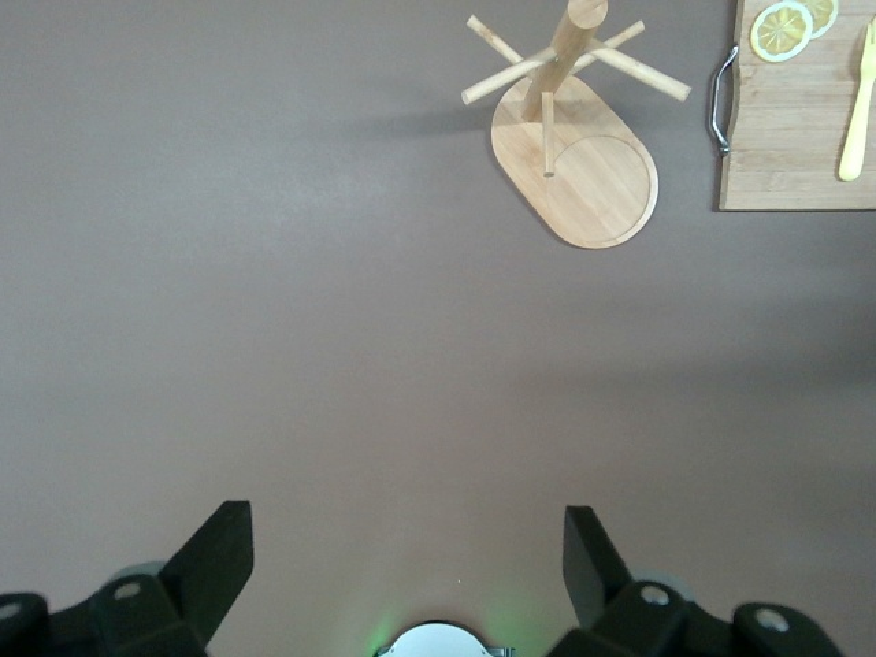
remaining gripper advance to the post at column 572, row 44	8 in
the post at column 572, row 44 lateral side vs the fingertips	Right
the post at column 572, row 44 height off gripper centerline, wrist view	Up: 9 in
